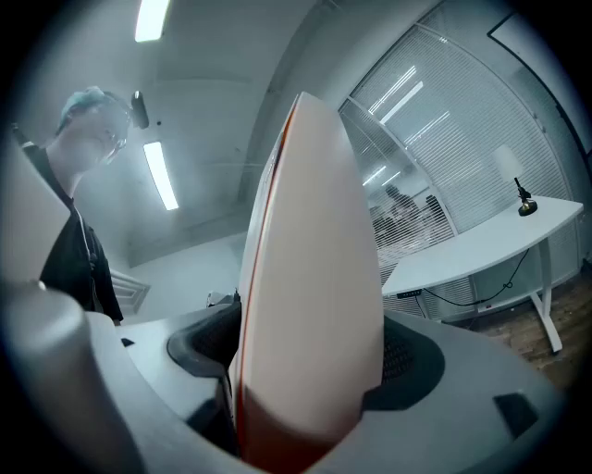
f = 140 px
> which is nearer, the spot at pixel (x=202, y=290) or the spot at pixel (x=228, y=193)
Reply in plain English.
Pretty sure it's the spot at pixel (x=202, y=290).
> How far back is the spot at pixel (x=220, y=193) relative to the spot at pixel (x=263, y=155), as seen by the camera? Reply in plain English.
0.47 m farther.
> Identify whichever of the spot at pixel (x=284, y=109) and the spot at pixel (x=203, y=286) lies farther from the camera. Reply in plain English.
the spot at pixel (x=203, y=286)
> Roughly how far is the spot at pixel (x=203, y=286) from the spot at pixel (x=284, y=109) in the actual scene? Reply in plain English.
Just about 3.36 m.
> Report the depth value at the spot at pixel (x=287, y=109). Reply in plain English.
It's about 1.53 m away.
